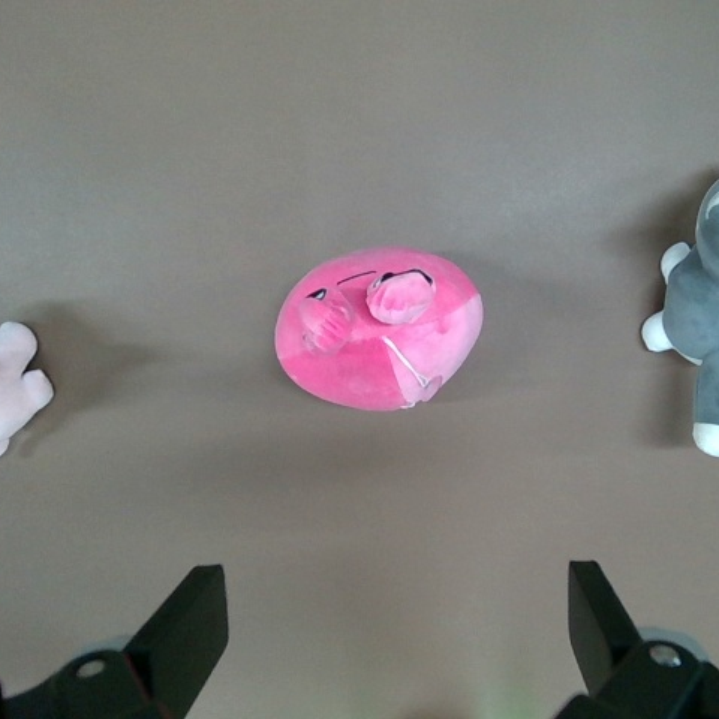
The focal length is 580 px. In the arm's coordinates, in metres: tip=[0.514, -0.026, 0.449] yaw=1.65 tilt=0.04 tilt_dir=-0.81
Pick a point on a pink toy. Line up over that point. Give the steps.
Pink toy: at (381, 322)
Spot straight below the gripper: (433, 374)
Gap right in the picture ≈ -0.039 m
Gap up in the picture ≈ 0.048 m
Picture right, in the arm's axes = (cos(yaw), sin(yaw)) = (cos(1.65), sin(1.65)) = (-0.079, 0.997)
Picture up, in the arm's axes = (-sin(yaw), cos(yaw)) = (-0.997, -0.079)
Move = gap right × picture right + gap up × picture up = -0.039 × (-0.079, 0.997) + 0.048 × (-0.997, -0.079) = (-0.045, -0.043) m
Target = tip + move = (0.514, -0.026) + (-0.045, -0.043) = (0.469, -0.069) m
Distance to move = √((-0.045)² + (-0.043)²) = 0.062 m
Lined up already (within 0.02 m)? 0.062 ≥ 0.02, so no
